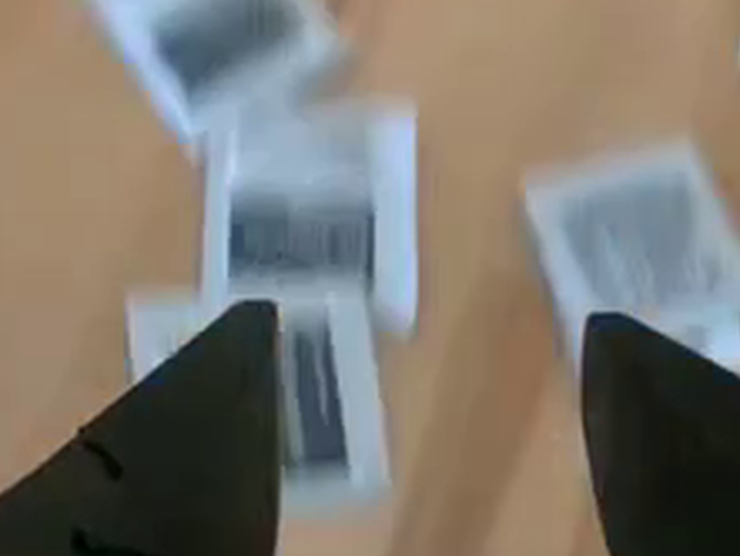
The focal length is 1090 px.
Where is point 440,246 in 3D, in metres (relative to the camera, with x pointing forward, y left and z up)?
(0.281, -0.018, 0.009)

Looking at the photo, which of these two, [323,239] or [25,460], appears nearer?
[25,460]

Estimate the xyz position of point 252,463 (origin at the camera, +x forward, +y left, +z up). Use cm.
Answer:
(8.5, 0.9, -1.4)

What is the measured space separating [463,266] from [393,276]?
0.76 inches

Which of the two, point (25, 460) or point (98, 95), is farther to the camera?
point (98, 95)

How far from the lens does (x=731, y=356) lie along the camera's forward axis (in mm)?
294

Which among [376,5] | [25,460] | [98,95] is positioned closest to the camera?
[25,460]

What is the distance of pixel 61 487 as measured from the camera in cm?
7.0

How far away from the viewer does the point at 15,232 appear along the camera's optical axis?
253 mm

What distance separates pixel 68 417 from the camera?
248 millimetres

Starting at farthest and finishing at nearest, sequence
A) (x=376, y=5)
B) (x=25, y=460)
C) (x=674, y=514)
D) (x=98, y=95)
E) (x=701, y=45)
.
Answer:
1. (x=701, y=45)
2. (x=376, y=5)
3. (x=98, y=95)
4. (x=25, y=460)
5. (x=674, y=514)

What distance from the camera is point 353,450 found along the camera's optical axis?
10.35 inches

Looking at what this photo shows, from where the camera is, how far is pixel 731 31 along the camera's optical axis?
32.3 cm

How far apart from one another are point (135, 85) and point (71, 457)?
0.207 metres

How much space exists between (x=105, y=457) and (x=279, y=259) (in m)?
0.195

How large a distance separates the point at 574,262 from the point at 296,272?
7.5 cm

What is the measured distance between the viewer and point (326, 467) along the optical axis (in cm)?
26.0

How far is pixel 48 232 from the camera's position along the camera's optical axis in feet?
0.838

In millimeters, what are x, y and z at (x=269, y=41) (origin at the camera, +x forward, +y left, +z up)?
(281, 27, 62)

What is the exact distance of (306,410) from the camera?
0.860ft

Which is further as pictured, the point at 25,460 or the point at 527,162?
the point at 527,162

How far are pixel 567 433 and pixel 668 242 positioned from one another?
6.1 centimetres

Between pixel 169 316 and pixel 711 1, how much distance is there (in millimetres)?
189
